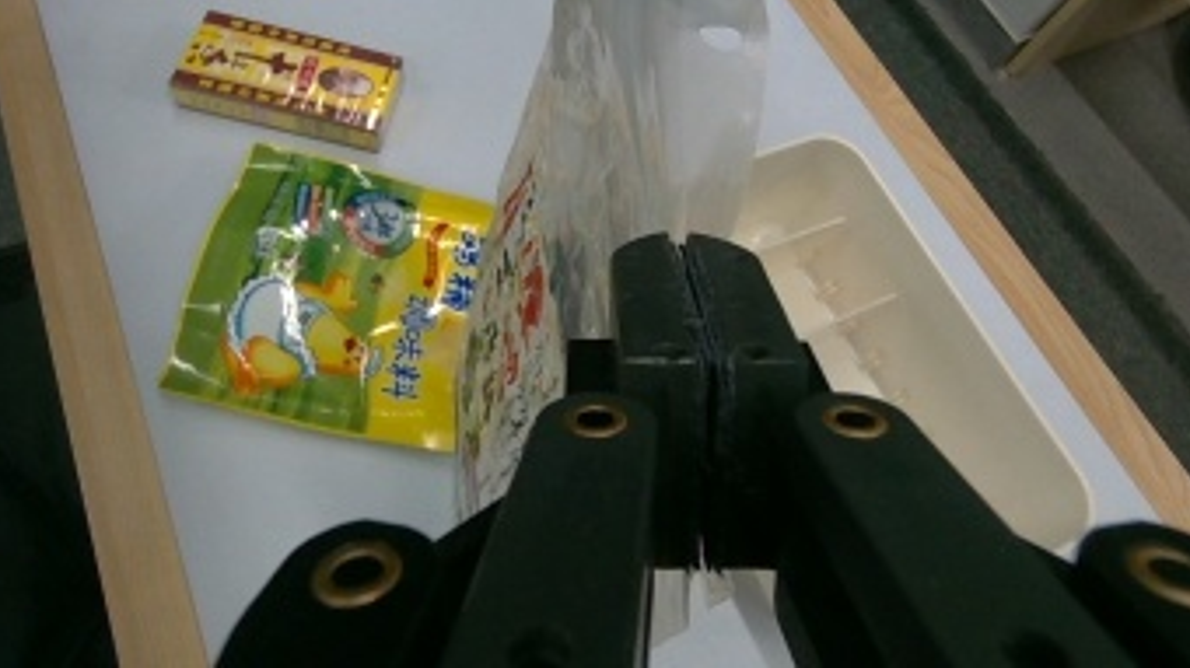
Query: Depth to the box at <264, 75>, please. Answer in centimeters. Tell me briefly.
Result: The distance from the camera to the box at <264, 75> is 44.4cm.
Query: Measure longest side of the box at <264, 75>. Answer in centimeters. Tell me briefly.
Result: The physical length of the box at <264, 75> comes to roughly 12.0cm.
